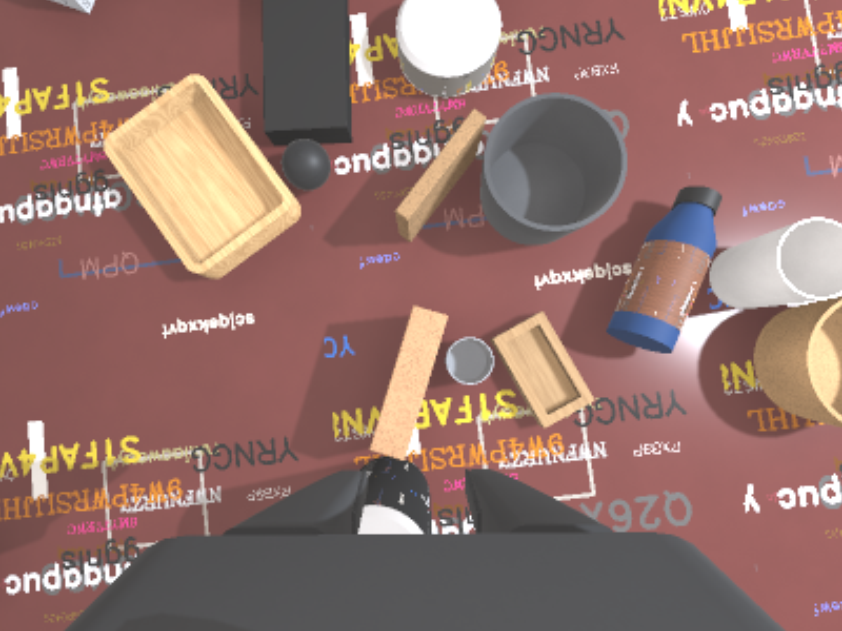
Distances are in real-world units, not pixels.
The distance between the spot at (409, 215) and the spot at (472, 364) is 13.2 centimeters.
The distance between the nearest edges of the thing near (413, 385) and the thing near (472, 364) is 0.9 centimeters.
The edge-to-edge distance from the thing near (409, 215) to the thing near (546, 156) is 0.8 centimeters.
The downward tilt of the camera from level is 85°.
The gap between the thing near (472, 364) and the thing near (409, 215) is 9.3 centimeters.
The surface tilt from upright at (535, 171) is 90°.
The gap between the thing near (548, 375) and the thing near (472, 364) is 0.8 centimeters.
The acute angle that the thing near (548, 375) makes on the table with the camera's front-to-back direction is 26°.
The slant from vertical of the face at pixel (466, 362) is 90°.
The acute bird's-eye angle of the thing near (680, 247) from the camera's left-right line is 66°.
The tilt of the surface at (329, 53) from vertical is 90°.
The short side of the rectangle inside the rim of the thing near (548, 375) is 3.0 centimeters.
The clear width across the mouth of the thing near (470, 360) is 3.4 centimeters.
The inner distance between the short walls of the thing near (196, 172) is 13.0 centimeters.
